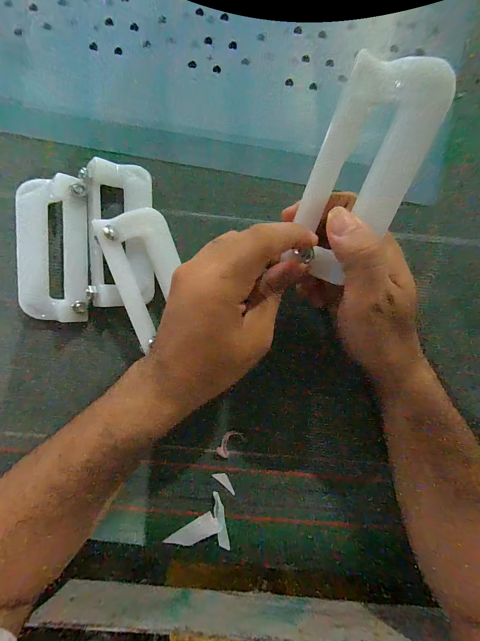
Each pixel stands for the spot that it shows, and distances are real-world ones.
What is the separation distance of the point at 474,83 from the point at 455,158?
0.06m

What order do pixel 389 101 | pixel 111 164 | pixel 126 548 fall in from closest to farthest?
pixel 389 101 → pixel 111 164 → pixel 126 548

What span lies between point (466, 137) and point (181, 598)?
521mm

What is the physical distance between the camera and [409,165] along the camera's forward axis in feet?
0.52

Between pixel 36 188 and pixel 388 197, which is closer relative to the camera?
pixel 388 197

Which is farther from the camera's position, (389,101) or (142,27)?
(142,27)

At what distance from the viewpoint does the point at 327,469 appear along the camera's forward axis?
0.27 m

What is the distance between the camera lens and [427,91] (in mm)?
147

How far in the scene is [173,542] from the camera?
263 millimetres

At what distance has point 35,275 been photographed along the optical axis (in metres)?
0.24

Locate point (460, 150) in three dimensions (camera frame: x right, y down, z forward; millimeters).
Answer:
(207, -160, 257)

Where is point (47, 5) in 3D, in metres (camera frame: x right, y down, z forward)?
(-0.167, -0.273, 0.238)

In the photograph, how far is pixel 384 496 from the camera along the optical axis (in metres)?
0.25

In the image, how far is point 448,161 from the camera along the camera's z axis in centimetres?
26.2

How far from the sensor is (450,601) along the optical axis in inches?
9.18

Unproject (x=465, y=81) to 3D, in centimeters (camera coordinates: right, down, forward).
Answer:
(20.1, -21.3, 24.4)

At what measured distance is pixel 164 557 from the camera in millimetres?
263

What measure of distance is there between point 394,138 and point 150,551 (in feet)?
1.26

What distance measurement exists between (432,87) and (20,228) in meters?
0.31

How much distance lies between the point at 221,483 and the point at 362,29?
42.8cm

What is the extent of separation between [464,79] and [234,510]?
44.9 cm

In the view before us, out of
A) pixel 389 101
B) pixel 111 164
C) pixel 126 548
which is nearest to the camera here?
pixel 389 101

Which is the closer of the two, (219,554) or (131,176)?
(131,176)
